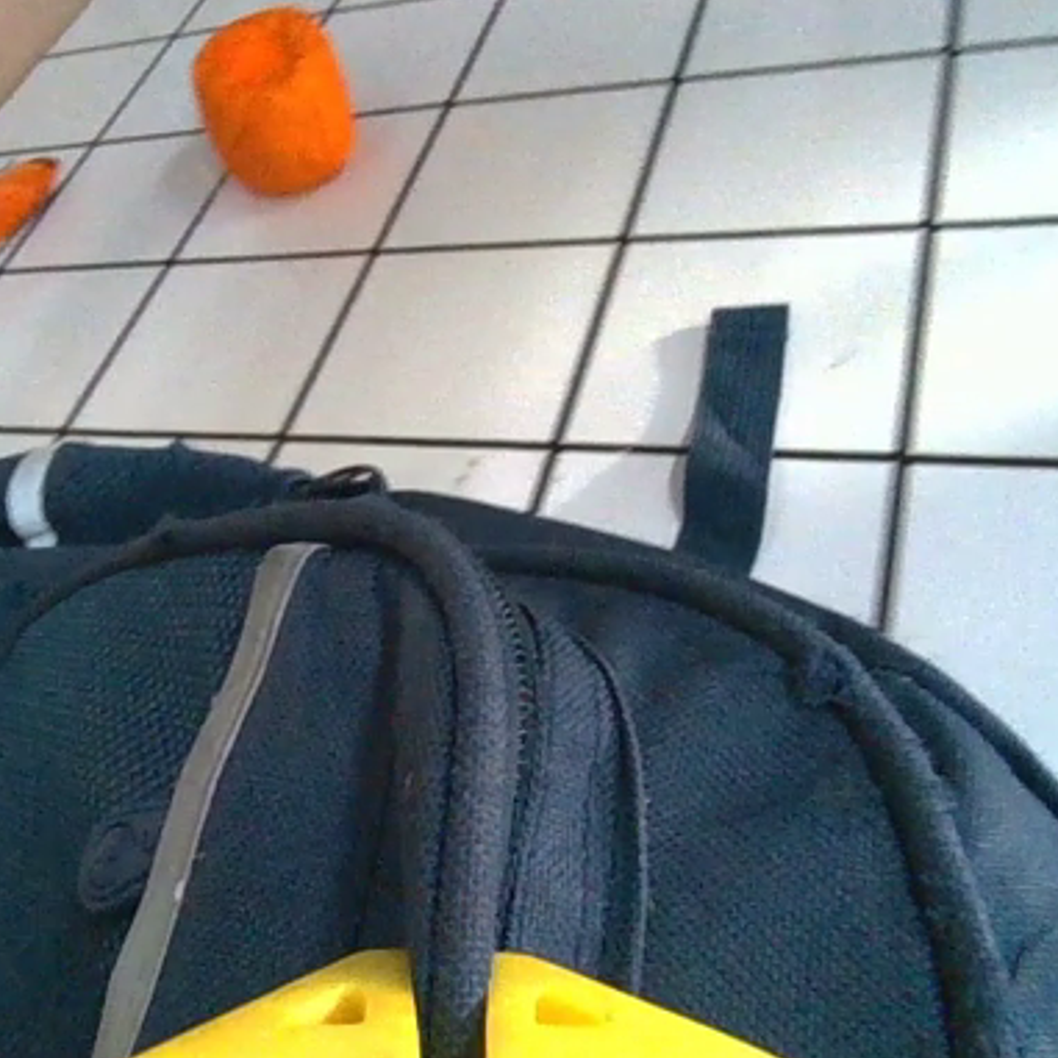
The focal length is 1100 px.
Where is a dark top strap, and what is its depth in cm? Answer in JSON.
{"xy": [745, 337], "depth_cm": 34.5}
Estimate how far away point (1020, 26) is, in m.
0.39
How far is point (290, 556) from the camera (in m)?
0.14
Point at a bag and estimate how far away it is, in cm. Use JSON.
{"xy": [68, 745], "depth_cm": 15.4}
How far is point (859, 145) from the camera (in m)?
0.38
